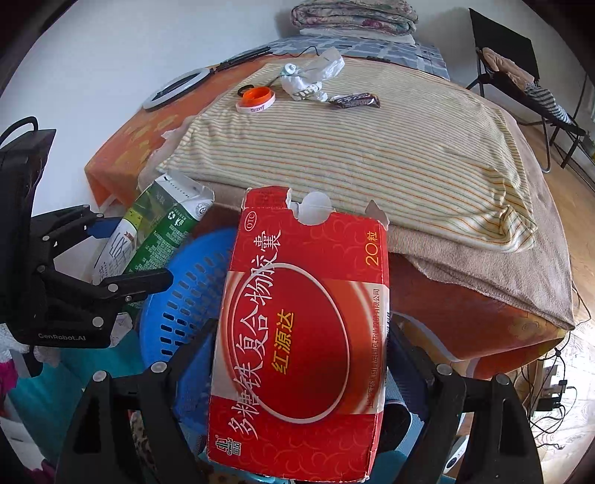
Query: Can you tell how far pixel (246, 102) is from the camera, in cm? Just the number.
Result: 30
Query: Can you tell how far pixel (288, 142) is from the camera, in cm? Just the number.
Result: 26
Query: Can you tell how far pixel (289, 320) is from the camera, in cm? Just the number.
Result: 10
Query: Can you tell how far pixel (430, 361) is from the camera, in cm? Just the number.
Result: 7
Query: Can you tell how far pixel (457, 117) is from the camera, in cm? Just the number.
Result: 27
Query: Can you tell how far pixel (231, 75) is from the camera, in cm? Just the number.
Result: 49
